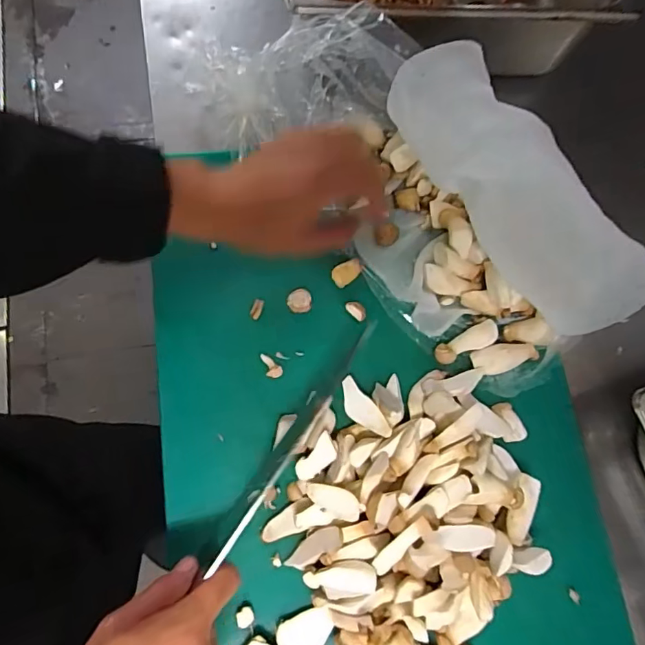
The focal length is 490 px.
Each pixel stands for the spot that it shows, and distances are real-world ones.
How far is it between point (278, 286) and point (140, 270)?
0.959 m

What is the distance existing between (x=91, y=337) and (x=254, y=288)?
101.5 centimetres

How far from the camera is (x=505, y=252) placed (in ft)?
1.225

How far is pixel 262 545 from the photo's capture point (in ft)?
1.235

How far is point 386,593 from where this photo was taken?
0.363 m

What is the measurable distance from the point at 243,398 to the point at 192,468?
6.7 cm

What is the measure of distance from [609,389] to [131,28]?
167.3 centimetres

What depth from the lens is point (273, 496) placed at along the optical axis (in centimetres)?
38.3

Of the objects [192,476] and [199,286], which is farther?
[199,286]

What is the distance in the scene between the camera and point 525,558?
364mm

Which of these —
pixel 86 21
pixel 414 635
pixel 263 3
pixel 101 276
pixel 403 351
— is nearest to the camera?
pixel 414 635

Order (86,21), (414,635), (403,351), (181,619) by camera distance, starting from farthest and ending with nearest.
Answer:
(86,21) > (403,351) > (414,635) > (181,619)

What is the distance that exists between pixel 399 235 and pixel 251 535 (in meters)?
0.283

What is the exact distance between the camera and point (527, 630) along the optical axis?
1.266ft

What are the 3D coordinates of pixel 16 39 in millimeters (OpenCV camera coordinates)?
(-921, -851, 1479)

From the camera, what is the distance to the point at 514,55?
51.7 cm

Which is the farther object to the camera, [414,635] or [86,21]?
[86,21]

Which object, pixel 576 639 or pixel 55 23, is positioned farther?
pixel 55 23

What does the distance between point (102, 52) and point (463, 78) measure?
1539 millimetres

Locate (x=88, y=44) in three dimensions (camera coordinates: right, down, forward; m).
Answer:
(-0.727, -0.863, 1.526)

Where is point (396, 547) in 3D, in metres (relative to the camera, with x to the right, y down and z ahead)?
(0.052, 0.160, 0.349)

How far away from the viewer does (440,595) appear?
338 millimetres

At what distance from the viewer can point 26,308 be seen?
1.253m
